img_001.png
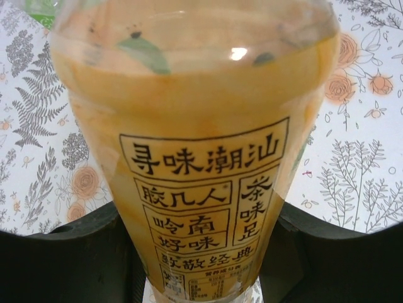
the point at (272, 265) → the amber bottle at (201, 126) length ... 7.2 centimeters
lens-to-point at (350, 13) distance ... 25.9 centimeters
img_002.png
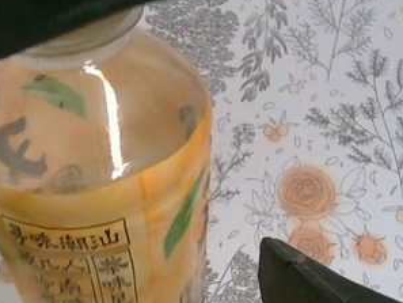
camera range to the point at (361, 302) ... 10.2 centimeters
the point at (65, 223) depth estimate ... 11.0 centimeters
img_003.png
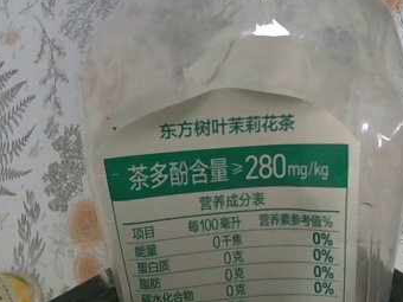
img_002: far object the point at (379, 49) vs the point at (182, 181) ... The point at (379, 49)
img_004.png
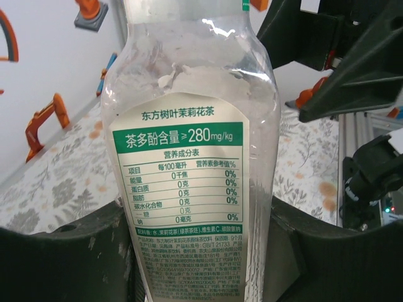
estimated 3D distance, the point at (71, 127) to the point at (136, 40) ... 71.2 centimeters
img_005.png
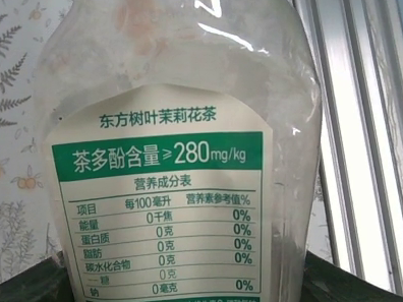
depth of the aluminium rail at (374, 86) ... 35.9 centimeters
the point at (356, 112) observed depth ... 35.5 centimeters
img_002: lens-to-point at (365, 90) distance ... 42.4 centimeters
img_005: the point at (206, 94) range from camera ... 7.4 centimeters
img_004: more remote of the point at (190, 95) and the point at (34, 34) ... The point at (34, 34)
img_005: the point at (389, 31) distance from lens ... 37.0 centimeters
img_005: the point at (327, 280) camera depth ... 9.0 centimeters
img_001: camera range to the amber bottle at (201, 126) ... 4.9 centimeters
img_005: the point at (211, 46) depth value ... 7.2 centimeters
